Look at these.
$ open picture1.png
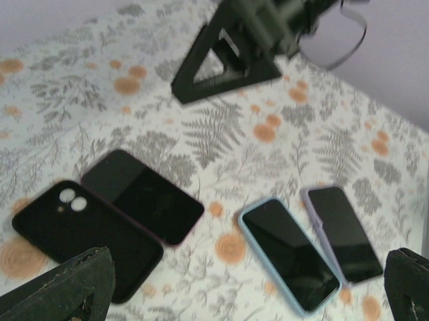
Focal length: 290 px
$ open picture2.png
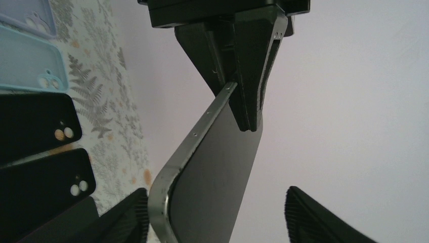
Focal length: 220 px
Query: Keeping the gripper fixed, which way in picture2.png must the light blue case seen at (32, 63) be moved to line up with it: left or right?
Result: Right.
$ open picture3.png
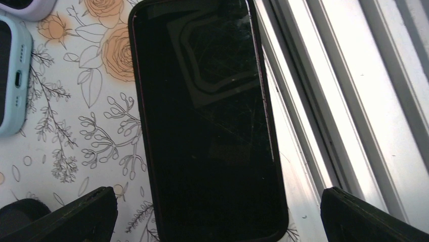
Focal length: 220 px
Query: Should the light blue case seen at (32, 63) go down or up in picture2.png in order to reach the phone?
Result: Down.
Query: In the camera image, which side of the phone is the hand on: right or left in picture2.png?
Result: Right.
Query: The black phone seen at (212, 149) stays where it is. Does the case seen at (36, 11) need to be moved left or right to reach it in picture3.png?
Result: Right.
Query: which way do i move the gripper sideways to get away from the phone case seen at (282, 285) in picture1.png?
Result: Left.
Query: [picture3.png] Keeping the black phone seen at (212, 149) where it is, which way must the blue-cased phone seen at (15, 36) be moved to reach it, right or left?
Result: Right.
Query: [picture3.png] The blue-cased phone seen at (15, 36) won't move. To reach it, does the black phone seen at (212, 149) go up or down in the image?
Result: Up.
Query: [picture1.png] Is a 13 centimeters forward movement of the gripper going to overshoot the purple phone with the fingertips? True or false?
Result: False.
